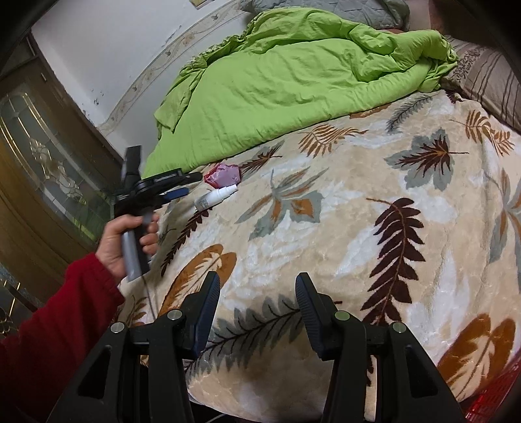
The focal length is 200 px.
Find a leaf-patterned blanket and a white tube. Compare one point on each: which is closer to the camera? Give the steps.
Leaf-patterned blanket: pixel (397, 203), depth ≈ 19.2 cm
White tube: pixel (214, 197), depth ≈ 40.9 cm
Comparison: 19.2 < 40.9
Answer: leaf-patterned blanket
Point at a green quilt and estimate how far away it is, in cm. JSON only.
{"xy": [299, 68], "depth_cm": 45.4}
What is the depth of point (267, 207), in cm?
32.0
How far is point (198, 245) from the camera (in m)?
0.355
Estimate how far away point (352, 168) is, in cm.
26.8
